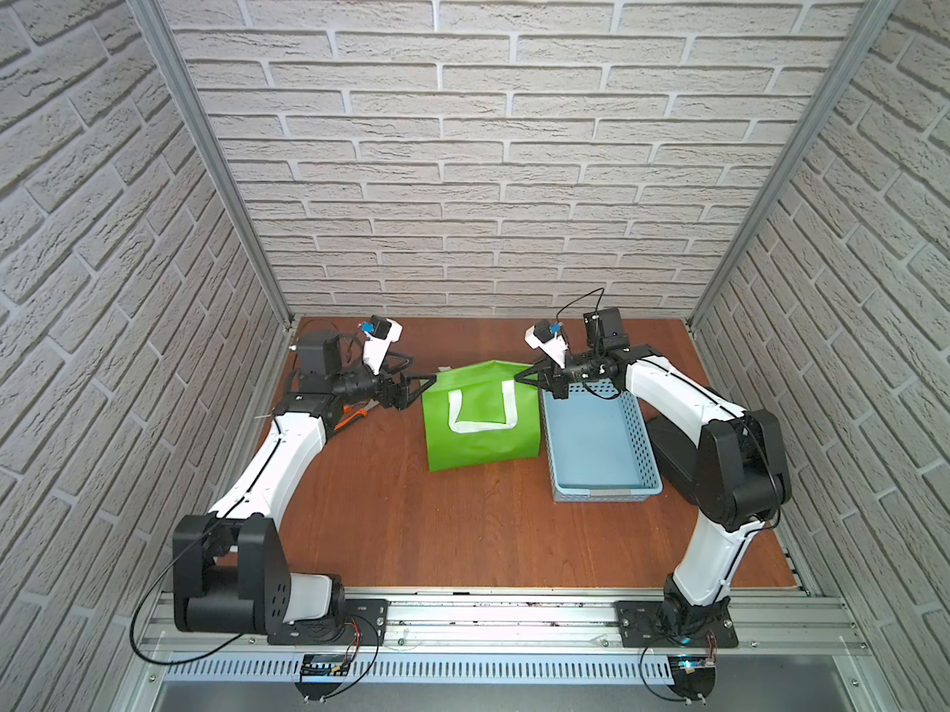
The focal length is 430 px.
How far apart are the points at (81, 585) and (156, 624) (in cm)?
21.4
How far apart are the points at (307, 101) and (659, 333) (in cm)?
102.5
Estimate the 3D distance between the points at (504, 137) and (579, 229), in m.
0.291
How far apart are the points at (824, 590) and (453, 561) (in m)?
0.715
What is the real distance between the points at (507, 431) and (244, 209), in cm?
77.7
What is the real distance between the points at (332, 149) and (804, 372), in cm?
106.6
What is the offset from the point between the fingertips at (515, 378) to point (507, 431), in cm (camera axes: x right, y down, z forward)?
-1.4, 10.8, 1.5
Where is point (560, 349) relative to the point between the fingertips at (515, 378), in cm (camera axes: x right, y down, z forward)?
7.7, -5.6, -7.0
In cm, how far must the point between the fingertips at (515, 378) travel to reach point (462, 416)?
12.9
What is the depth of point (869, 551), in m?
0.727
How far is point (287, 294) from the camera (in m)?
1.209
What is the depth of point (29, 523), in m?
0.538
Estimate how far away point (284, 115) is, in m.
0.844
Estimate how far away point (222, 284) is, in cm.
95.6
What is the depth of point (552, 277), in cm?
116.0
